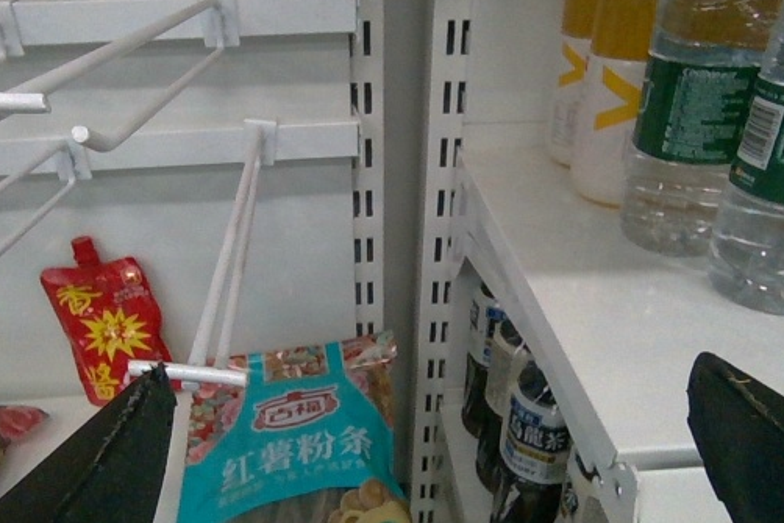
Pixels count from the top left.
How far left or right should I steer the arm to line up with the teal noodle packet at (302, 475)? 0.063 m left.
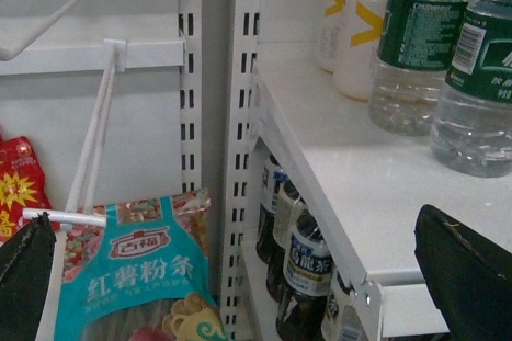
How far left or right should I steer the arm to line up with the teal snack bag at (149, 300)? 0.056 m left.
